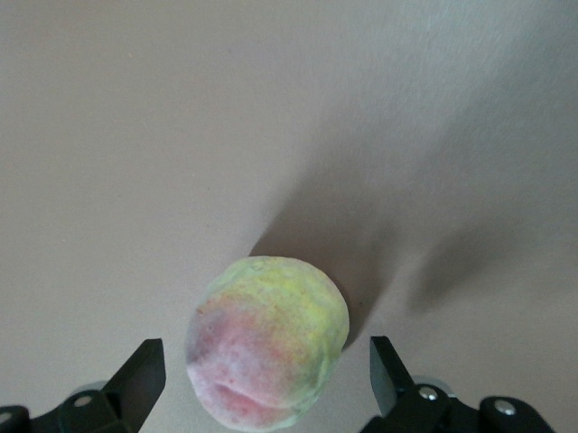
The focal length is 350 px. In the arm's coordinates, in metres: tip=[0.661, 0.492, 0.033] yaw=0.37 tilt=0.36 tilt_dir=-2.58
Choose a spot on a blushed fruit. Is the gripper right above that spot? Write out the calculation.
Blushed fruit: at (269, 328)
Going straight down, the gripper lands at: (268, 344)
Gap right in the image ≈ 0.010 m
Gap up in the image ≈ 0.021 m
Image right, in the arm's axes = (cos(yaw), sin(yaw)) = (cos(0.37), sin(0.37)) = (0.932, 0.362)
Image up, in the arm's axes = (-sin(yaw), cos(yaw)) = (-0.362, 0.932)
Move = gap right × image right + gap up × image up = 0.010 × (0.932, 0.362) + 0.021 × (-0.362, 0.932) = (0.002, 0.023) m
Goal = tip + move = (0.661, 0.492) + (0.002, 0.023) = (0.663, 0.515) m
Distance to move = √(0.002² + 0.023²) = 0.023 m
Lined up (within 0.02 m)? 0.023 ≥ 0.02, so no
